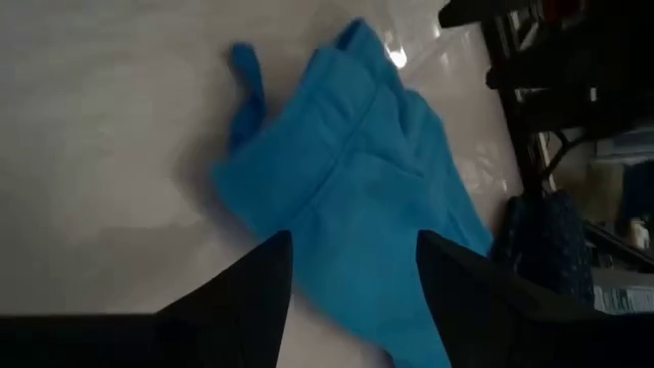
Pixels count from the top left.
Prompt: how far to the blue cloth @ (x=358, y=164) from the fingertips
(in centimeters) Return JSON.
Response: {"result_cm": 9.8}

